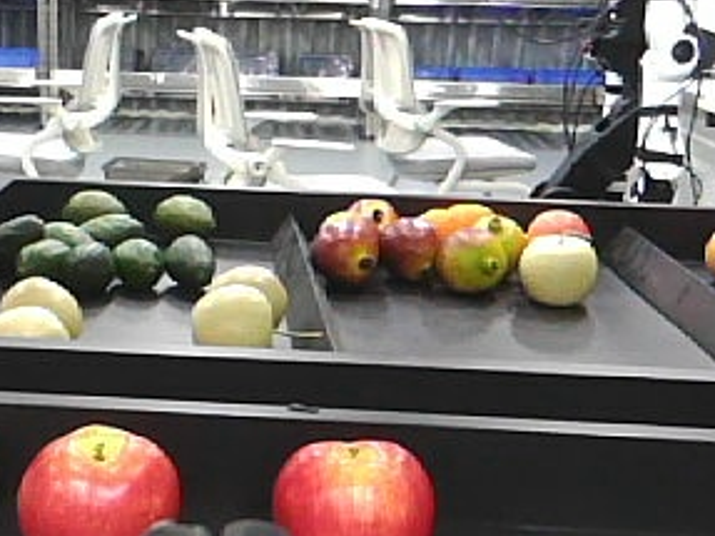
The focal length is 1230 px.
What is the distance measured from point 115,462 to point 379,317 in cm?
61.4

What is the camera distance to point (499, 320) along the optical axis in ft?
4.328

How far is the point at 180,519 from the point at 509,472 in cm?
22.3

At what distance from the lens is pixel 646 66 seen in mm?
2290

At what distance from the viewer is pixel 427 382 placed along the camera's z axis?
3.072 ft

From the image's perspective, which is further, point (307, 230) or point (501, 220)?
point (307, 230)

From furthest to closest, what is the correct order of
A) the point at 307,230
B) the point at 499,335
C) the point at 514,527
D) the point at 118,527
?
the point at 307,230
the point at 499,335
the point at 514,527
the point at 118,527

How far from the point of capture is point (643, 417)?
3.105 feet

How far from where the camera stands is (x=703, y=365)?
1.227 metres

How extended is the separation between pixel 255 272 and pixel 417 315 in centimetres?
22.7

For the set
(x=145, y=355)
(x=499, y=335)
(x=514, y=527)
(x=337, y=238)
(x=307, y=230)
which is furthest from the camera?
(x=307, y=230)

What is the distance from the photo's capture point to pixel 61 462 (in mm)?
706

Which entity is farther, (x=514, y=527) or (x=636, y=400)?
(x=636, y=400)

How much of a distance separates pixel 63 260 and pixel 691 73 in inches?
53.41

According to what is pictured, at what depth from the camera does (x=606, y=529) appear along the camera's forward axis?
84.9cm

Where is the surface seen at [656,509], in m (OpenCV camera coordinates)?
(0.197, 0.162, 0.851)

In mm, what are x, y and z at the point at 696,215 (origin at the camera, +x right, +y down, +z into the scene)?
(419, -64, 1611)

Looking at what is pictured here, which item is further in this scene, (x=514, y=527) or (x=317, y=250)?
(x=317, y=250)

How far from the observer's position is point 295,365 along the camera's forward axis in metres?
0.930

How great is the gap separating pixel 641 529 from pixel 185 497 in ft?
1.007

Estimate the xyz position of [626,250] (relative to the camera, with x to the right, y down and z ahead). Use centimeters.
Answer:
(32.4, -2.0, 155.8)

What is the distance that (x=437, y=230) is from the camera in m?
1.447

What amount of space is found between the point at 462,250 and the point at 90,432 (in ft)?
2.373
